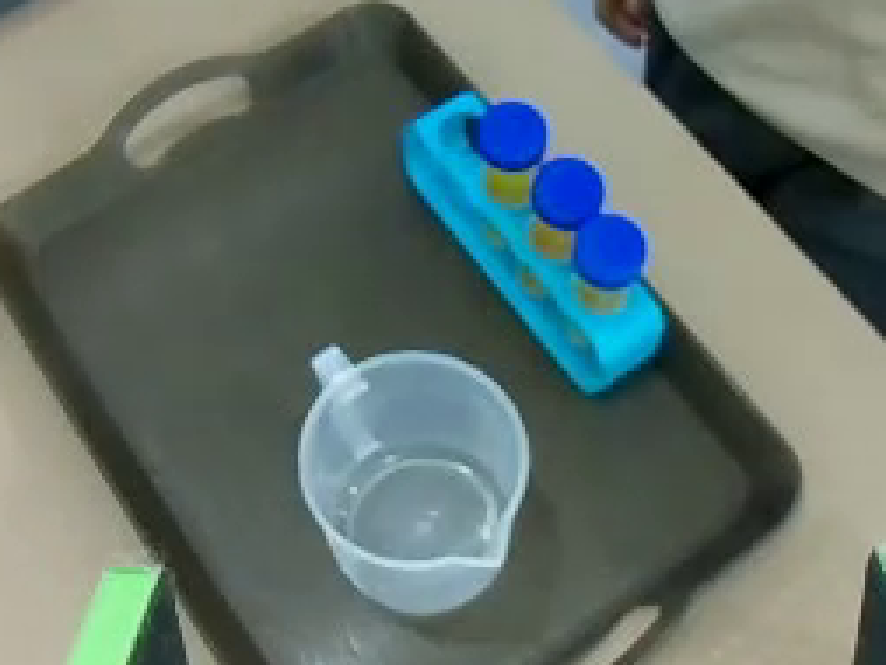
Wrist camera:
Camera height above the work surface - 62 centimeters
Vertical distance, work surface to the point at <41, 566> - 0 centimeters
